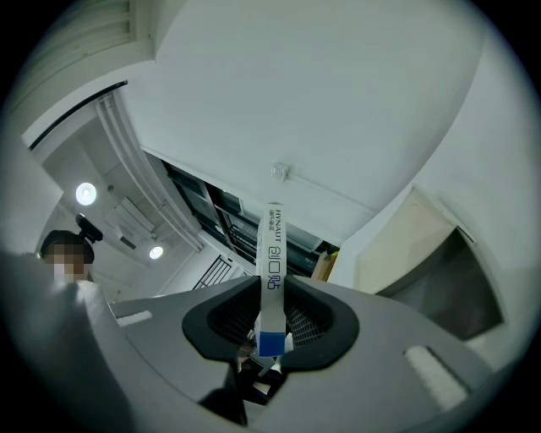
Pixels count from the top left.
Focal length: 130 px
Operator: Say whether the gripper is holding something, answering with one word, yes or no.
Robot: Yes
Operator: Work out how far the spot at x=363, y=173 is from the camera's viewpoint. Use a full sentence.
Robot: The spot at x=363, y=173 has a depth from the camera of 461 millimeters.
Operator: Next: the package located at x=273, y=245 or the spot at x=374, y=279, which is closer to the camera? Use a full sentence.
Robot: The nearer to the camera, of the package located at x=273, y=245 and the spot at x=374, y=279, is the package located at x=273, y=245.
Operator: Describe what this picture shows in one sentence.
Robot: A fisheye view tilted up at a white-walled room shows a black-fingered gripper holding a slim white and blue box with Chinese text, with a person in a dark cap at the left.
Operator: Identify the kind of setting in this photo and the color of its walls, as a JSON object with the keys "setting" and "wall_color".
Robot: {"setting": "indoor room", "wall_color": "white"}
